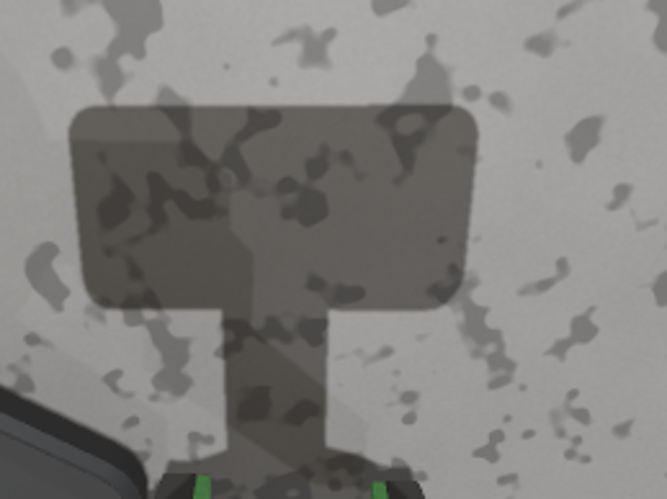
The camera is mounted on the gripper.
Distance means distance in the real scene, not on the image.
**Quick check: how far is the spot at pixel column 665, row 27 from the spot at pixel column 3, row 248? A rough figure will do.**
9 cm

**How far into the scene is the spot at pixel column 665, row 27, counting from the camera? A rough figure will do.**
10 cm

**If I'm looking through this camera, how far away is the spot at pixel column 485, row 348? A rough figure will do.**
11 cm

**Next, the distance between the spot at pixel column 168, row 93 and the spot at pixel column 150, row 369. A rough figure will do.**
4 cm

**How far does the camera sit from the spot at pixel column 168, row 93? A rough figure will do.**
9 cm

